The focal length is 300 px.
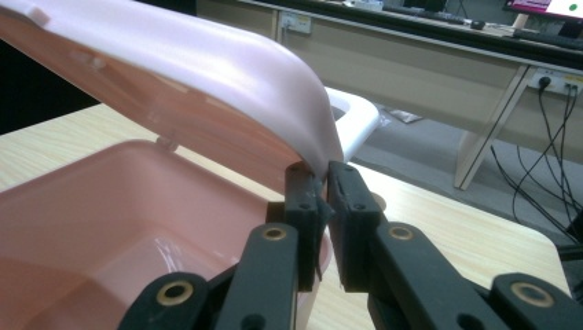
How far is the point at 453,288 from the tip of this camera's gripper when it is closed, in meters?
0.07

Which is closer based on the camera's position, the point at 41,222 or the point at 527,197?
the point at 41,222

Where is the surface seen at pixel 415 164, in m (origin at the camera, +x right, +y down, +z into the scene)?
(0.729, -0.003, 1.742)

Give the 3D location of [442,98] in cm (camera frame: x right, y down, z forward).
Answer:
(71.5, -31.5, 141.0)

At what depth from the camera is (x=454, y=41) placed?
1.11 meters

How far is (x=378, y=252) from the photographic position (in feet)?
0.22

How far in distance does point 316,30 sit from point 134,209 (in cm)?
146.8

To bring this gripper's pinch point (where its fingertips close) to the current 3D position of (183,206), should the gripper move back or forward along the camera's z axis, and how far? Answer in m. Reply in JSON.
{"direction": "forward", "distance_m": 0.191}

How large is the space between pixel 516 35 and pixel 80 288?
5.228 ft

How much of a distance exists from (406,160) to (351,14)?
0.89 meters

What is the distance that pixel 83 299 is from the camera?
276 millimetres

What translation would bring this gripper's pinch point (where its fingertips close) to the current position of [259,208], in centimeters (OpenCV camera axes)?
(-3.5, 3.0, 13.7)

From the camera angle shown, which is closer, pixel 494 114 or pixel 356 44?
pixel 494 114

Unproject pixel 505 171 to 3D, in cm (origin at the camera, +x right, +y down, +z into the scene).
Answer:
(121.8, 3.7, 168.7)

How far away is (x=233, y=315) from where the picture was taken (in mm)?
47

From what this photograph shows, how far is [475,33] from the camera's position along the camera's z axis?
107.1cm

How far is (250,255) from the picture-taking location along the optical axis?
0.203 ft

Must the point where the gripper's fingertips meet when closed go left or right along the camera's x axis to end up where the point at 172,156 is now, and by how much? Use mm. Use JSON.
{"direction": "left", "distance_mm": 117}

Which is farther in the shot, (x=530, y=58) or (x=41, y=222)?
(x=530, y=58)

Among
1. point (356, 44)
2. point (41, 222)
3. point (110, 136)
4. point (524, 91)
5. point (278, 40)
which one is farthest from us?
point (278, 40)

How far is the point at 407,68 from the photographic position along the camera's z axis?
141.9cm

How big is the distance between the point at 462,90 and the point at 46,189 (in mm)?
1520

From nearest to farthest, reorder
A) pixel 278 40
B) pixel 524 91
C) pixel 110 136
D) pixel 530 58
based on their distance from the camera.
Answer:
pixel 110 136 → pixel 530 58 → pixel 524 91 → pixel 278 40

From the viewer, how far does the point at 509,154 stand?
5.923 feet

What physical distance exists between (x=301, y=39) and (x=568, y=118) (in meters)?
1.23

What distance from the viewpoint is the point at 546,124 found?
122.7 cm

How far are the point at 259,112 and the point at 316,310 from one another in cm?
26.8
